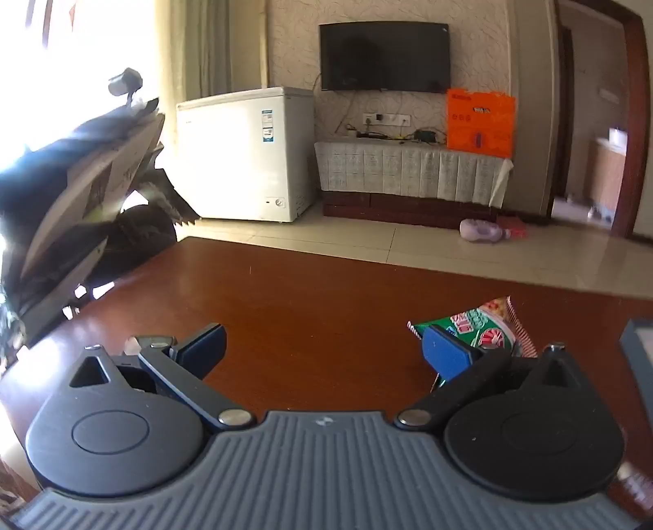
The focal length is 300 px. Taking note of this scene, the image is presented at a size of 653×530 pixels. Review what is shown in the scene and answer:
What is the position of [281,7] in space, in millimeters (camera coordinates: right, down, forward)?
(-338, -1902, 1699)

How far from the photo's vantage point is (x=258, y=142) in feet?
5.569

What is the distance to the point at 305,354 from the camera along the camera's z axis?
1.066 ft

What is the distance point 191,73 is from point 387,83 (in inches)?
53.71

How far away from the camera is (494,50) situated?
56.79 inches

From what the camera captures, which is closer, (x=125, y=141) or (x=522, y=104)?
(x=125, y=141)

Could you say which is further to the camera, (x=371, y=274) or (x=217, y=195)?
(x=217, y=195)

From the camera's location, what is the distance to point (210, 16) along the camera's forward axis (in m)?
1.605

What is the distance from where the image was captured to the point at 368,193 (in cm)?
190.7

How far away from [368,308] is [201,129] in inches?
73.08

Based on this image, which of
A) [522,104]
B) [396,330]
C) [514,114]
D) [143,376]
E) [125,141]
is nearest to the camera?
[143,376]

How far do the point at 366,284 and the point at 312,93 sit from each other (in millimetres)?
1736

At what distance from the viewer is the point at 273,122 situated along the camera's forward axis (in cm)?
160.5

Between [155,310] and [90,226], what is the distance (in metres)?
0.506

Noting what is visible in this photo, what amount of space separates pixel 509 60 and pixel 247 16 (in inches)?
77.77

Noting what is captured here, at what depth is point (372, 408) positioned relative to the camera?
261mm

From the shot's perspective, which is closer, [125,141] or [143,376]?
[143,376]

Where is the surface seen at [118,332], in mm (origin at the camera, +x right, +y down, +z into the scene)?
(-286, 104, 339)

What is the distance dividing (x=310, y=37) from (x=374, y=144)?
1023 millimetres

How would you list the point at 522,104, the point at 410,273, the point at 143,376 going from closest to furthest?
the point at 143,376 → the point at 410,273 → the point at 522,104

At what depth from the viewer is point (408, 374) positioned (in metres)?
0.293

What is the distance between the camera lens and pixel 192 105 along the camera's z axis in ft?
5.468

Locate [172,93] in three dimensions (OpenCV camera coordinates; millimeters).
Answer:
(-1031, -1100, 1630)
